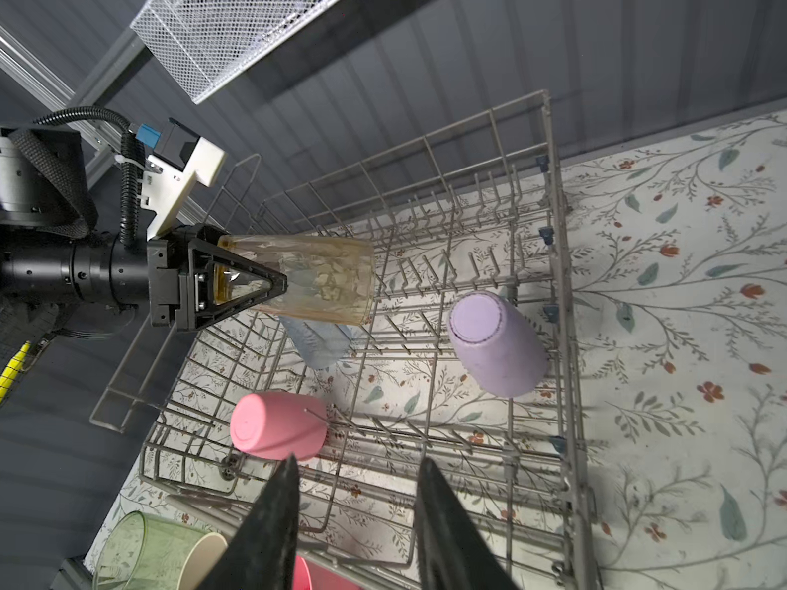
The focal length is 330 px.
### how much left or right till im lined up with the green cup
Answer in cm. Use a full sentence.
Seen from the wrist camera, the green cup is offset from the fingertips by 23.7cm left.

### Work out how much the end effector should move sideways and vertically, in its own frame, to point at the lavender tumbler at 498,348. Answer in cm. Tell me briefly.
It's 11.4cm right and 7.9cm down in the gripper's frame.

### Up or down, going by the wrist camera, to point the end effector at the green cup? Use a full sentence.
In the wrist camera image, pointing straight at the green cup requires the gripper to move down.

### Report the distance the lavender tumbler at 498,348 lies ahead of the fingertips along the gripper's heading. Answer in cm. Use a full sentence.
In the gripper's forward direction, the gap from the tips to the lavender tumbler at 498,348 measures 16.5cm.

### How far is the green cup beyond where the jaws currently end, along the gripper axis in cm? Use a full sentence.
In the pointing direction, the distance still to close between the jaws and the green cup is 15.3cm.

